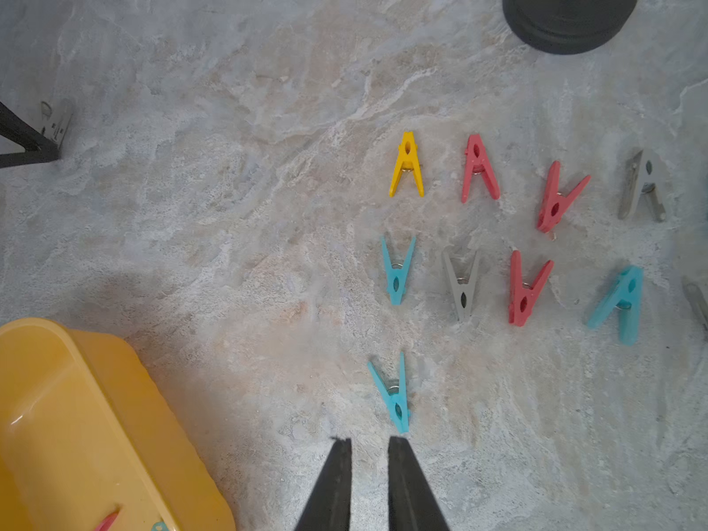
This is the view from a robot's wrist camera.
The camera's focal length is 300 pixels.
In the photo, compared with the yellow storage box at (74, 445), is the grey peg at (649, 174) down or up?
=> up
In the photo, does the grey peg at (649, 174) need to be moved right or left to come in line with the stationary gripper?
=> left
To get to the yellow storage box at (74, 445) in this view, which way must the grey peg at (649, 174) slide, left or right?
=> left
